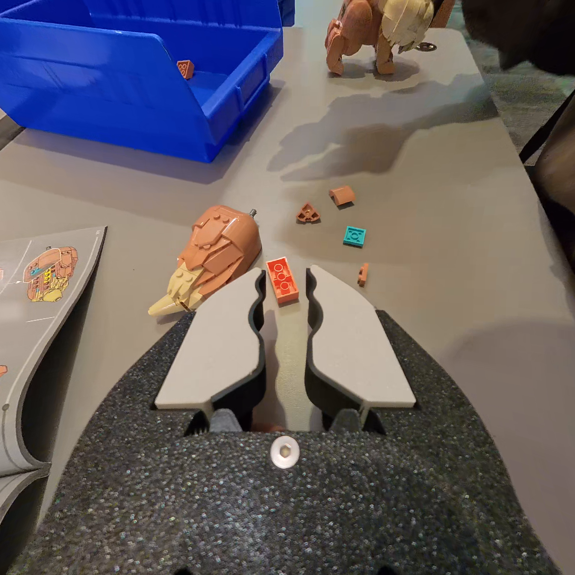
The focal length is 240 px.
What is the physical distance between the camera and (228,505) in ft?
0.14

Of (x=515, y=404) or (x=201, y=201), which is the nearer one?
(x=515, y=404)

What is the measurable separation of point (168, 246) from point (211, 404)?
0.584 ft

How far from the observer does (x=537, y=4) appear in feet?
0.59

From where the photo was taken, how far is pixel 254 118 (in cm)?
29.7

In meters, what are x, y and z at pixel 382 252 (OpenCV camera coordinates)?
(0.078, -0.029, 0.197)

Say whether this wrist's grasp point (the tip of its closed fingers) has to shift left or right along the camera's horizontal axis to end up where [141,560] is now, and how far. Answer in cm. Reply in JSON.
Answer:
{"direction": "left", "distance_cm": 2.2}

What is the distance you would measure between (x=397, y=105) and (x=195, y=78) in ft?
0.93

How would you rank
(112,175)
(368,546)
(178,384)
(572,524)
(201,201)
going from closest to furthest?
(368,546) < (178,384) < (572,524) < (201,201) < (112,175)

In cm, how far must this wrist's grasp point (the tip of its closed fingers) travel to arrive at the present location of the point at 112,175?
24.0

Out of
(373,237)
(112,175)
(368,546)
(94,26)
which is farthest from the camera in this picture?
(94,26)

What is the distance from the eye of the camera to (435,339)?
16.2 cm

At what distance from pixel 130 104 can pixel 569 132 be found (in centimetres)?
36.7

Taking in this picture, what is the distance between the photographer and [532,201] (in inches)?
8.48

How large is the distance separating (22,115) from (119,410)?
415 mm

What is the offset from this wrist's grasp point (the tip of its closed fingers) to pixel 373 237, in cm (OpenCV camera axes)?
(7.4, -3.3, 6.0)

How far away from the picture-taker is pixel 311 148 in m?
0.27

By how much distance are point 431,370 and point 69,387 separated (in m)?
0.20

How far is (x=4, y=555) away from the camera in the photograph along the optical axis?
0.12 metres

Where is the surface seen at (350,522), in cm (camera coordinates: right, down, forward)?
(1.1, 4.0, 4.1)

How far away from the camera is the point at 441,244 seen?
19.9 cm

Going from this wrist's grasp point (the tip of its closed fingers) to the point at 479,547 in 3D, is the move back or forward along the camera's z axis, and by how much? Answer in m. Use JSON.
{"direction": "back", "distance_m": 0.106}

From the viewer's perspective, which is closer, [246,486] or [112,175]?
[246,486]

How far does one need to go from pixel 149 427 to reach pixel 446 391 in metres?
0.08

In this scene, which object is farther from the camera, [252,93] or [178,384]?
[252,93]

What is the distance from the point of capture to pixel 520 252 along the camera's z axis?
0.19 metres

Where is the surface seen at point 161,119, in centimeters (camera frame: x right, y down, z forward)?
(-11.6, -15.5, 22.2)
